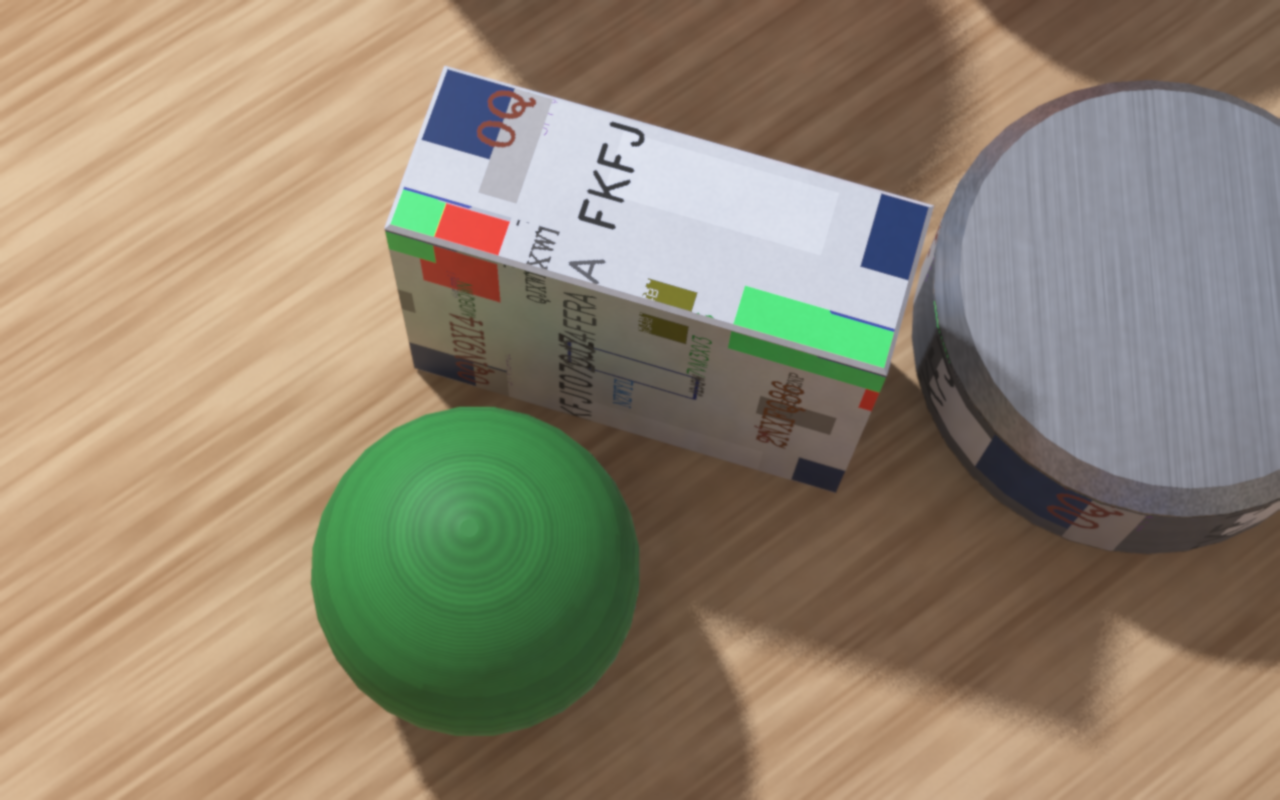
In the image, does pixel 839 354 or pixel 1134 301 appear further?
pixel 1134 301

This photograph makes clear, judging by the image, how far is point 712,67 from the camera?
43.0 centimetres

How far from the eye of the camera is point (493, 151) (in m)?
0.346

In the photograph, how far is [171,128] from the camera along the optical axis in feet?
1.383

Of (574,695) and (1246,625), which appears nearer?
(574,695)

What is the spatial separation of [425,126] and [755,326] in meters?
0.064

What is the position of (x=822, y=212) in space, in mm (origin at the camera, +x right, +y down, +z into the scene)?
(30, -31, 344)

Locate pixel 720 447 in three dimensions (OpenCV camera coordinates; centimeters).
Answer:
(1.5, 0.9, 39.6)

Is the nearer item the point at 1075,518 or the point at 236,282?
the point at 1075,518

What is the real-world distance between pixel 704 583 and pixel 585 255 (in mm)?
83

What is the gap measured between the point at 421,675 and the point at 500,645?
14 millimetres

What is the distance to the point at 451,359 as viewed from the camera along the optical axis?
1.294ft

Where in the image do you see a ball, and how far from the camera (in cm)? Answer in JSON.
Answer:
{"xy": [475, 571], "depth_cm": 33.8}

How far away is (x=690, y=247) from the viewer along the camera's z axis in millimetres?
341

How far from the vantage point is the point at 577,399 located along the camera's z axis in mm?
394

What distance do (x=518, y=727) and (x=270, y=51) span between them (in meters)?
0.154

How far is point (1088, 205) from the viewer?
15.12 inches

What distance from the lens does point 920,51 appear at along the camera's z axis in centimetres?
43.2
